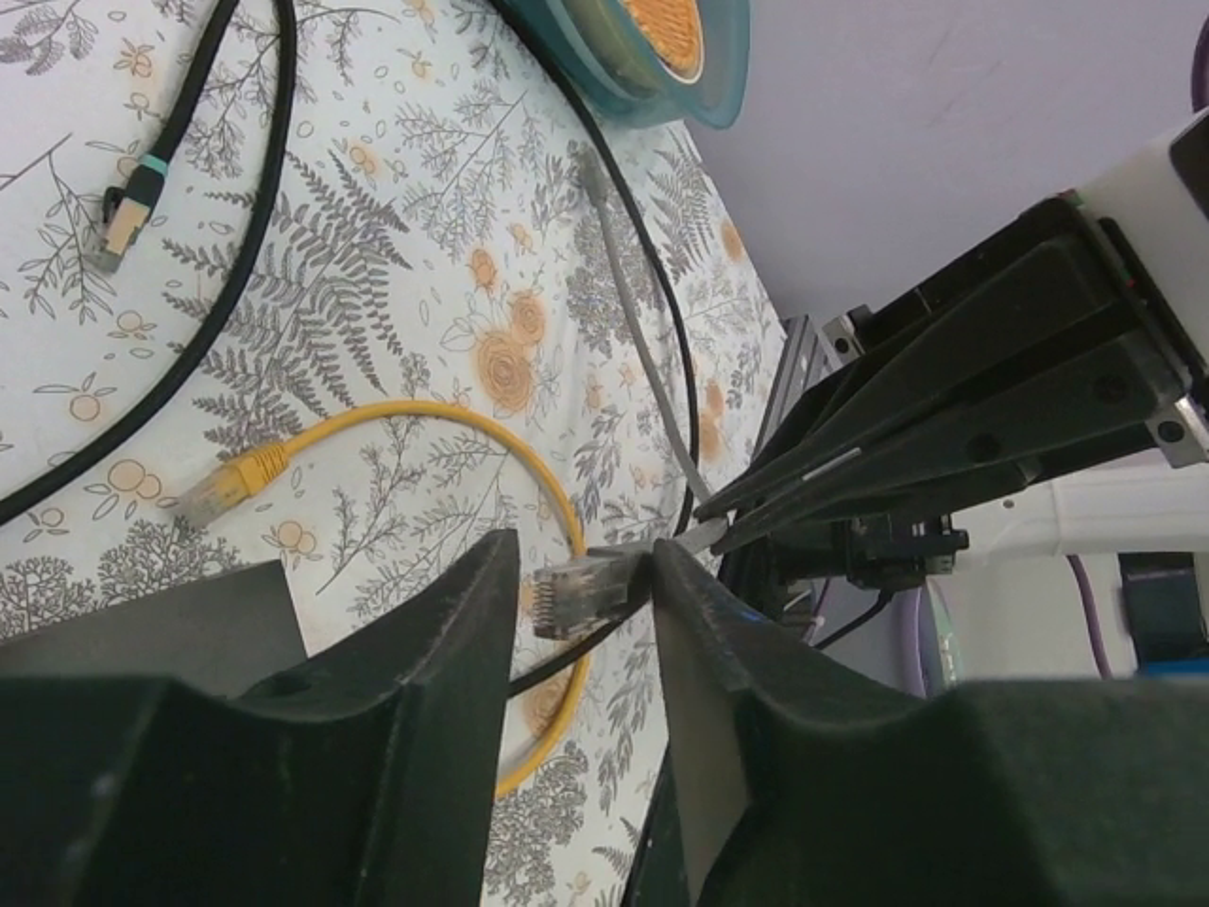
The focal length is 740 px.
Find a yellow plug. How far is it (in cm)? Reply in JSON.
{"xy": [237, 480], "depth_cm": 25.3}
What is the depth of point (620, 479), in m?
0.463
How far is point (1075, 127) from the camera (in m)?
0.594
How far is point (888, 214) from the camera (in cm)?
69.0
